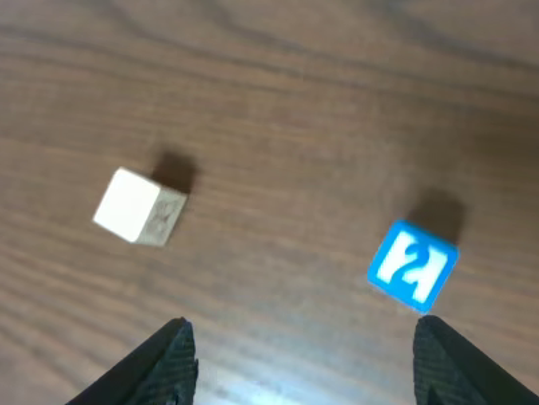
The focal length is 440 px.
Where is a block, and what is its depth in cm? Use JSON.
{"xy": [140, 207], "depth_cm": 22.0}
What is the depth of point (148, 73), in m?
0.270
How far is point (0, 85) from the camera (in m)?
0.302
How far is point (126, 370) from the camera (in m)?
0.071
